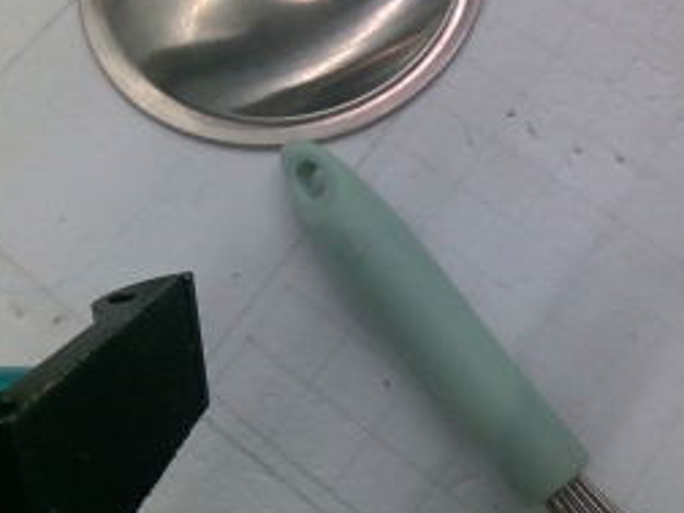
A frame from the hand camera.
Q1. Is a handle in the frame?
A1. Yes

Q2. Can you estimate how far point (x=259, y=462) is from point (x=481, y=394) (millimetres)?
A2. 70 millimetres

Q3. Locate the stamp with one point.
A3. Not in view

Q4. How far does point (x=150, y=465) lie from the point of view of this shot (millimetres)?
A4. 81 millimetres

